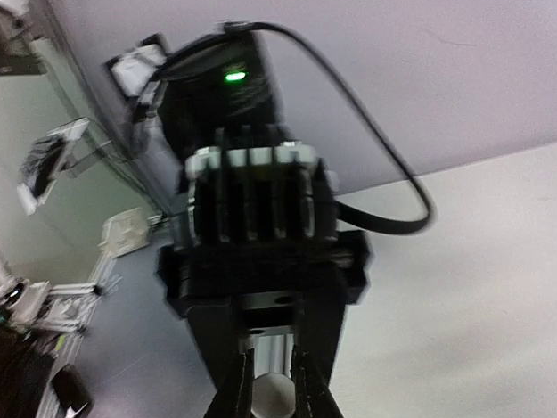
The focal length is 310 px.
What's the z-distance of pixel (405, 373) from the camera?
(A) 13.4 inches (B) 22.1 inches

(A) 13.4 inches

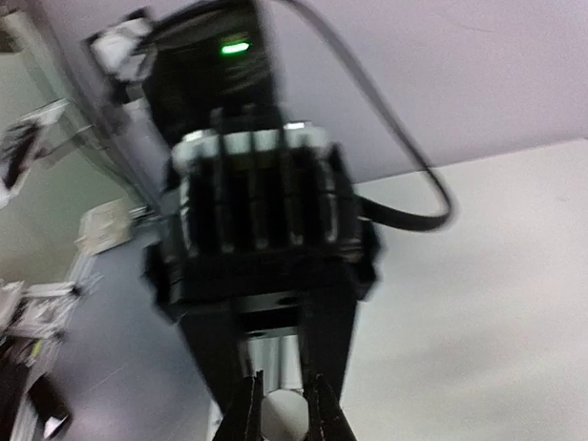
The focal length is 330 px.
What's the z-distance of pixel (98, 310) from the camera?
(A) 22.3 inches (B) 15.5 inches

(A) 22.3 inches

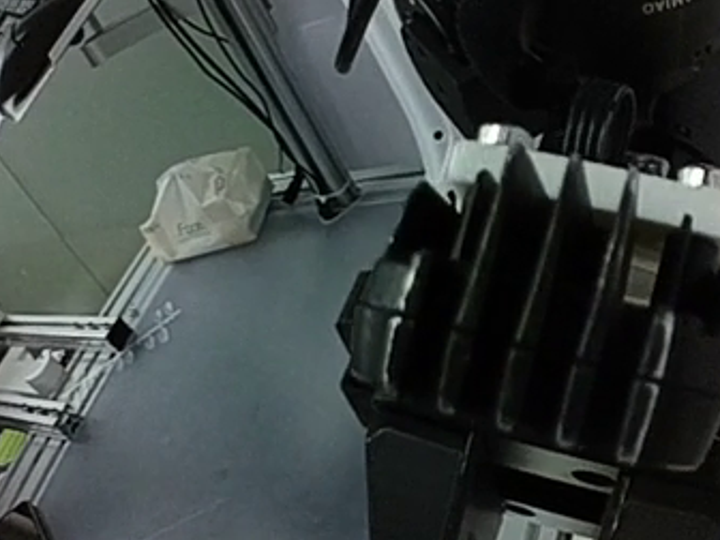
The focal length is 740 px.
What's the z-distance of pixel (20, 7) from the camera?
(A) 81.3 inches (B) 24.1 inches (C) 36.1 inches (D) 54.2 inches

(B) 24.1 inches

